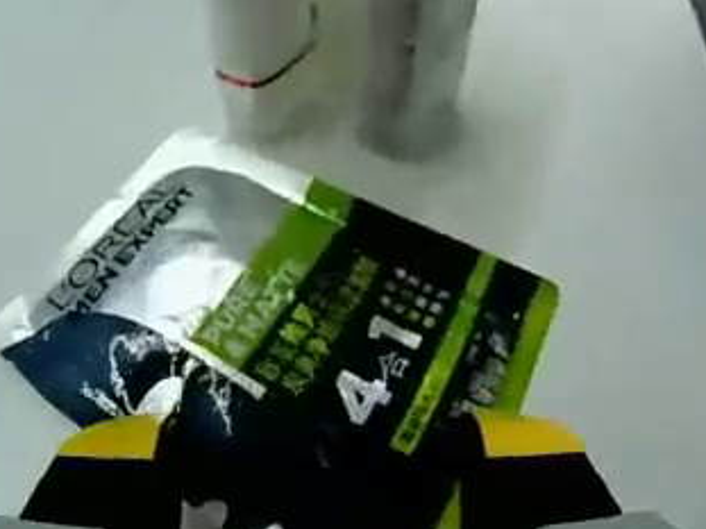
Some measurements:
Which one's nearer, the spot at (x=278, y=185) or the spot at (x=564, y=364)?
The spot at (x=564, y=364).
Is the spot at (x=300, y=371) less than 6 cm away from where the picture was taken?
no
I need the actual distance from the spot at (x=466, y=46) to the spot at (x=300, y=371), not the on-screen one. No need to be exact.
Close to 14 cm.
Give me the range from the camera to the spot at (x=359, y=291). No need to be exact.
Roughly 15 cm from the viewpoint.
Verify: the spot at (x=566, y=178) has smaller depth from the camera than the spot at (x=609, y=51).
yes
